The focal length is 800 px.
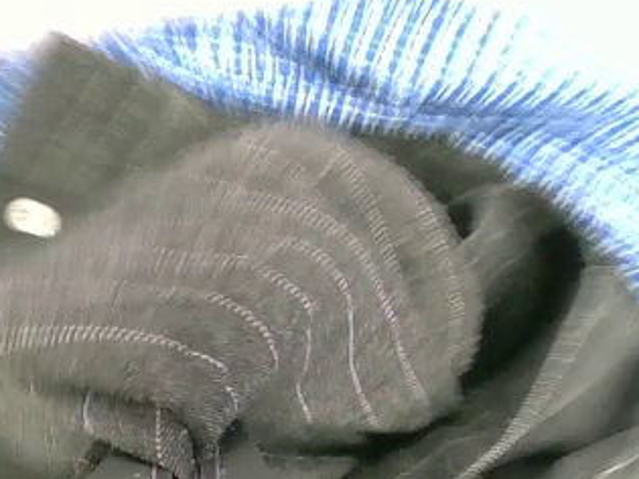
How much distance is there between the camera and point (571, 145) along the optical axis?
275 mm

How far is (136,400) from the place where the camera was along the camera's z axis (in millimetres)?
115

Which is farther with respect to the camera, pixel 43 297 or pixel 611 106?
pixel 611 106

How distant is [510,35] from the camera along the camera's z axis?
0.817ft

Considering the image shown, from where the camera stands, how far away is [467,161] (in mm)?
262

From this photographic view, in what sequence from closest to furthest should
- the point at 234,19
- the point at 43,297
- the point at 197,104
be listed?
1. the point at 43,297
2. the point at 197,104
3. the point at 234,19

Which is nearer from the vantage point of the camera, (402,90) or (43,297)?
(43,297)

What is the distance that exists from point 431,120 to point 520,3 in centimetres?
4.3

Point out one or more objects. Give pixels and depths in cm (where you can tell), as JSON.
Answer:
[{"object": "blue shirt", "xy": [449, 53], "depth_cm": 24.4}, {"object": "dark charcoal pinstriped shirt", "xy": [266, 297]}]

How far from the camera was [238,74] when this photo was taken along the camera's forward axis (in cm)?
24.1

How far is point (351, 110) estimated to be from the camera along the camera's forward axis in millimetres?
246

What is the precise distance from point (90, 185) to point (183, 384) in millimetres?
93

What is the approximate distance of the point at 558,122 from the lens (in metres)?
0.27

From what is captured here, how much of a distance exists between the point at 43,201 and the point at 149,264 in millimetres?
73

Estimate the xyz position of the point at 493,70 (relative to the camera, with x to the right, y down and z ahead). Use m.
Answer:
(0.049, -0.048, 0.247)

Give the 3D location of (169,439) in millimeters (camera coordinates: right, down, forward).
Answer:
(-21, 27, 105)

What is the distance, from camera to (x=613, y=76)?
25.7 cm

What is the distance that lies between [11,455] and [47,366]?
20 mm
